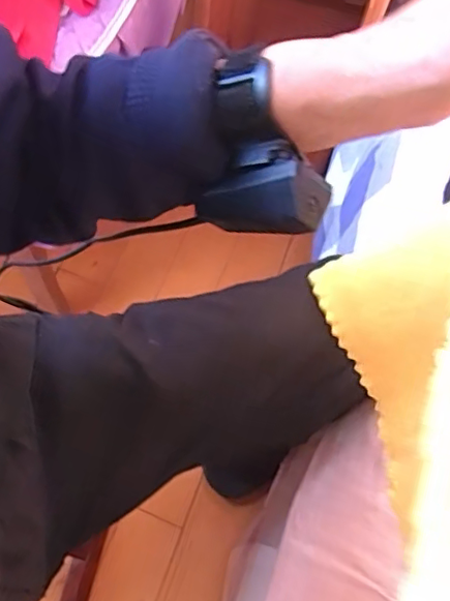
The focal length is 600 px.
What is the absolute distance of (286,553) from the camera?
50.5cm

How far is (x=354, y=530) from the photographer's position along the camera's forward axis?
18.70 inches

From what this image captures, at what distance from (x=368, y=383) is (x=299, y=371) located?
53 mm

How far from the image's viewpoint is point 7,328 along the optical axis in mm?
476

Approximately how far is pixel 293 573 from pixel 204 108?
36.9cm

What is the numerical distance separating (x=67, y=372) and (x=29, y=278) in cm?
38.4

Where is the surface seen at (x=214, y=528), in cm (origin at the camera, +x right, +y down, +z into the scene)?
(-1.9, 32.3, 89.2)

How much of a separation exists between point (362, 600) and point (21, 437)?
265 millimetres

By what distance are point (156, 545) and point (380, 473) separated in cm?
50.2

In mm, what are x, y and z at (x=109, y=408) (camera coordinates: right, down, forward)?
(-91, 81, 465)

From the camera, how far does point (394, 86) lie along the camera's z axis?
0.263 metres

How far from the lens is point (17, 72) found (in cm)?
29.1

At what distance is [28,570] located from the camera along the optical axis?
40.0cm

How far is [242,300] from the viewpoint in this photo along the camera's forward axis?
0.509 meters

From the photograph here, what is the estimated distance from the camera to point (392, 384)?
18.31 inches

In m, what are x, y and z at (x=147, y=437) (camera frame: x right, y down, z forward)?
(-0.061, 0.102, 0.464)

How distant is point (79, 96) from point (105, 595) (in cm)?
75.5

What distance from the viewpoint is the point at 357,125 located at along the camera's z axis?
0.295 metres
